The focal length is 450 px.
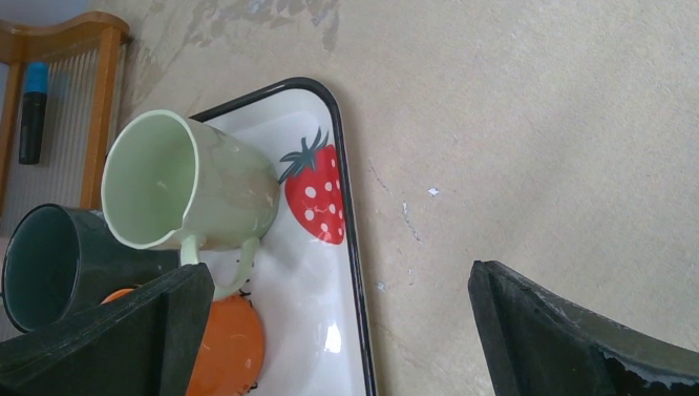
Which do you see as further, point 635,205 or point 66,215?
point 66,215

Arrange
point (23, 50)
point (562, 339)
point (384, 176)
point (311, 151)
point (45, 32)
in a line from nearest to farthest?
point (562, 339), point (384, 176), point (311, 151), point (45, 32), point (23, 50)

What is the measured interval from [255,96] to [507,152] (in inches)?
7.65

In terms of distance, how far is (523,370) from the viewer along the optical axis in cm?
10.5

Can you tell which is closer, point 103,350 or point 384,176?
point 103,350

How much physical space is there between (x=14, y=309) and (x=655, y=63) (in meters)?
0.446

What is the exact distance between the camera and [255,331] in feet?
1.051

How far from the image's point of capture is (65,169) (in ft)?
1.521

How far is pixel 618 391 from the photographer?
0.214ft

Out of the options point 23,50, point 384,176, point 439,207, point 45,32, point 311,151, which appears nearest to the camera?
point 439,207

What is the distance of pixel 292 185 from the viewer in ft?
1.110

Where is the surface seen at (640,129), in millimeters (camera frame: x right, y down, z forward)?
(161, -38, 241)

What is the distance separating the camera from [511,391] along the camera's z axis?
11.3 cm

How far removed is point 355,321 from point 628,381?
243 mm

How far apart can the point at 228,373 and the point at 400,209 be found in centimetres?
15.4

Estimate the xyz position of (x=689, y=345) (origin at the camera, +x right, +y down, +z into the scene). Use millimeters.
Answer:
(169, 73, 216)

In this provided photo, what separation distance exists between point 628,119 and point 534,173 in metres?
0.058

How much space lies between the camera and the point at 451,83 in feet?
0.974

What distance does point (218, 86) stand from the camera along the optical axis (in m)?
0.396

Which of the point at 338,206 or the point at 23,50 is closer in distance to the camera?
the point at 338,206

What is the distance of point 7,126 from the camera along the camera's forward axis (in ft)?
1.666

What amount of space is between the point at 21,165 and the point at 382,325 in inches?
17.38

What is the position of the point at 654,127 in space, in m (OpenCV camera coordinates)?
(0.167, -0.038, 0.238)
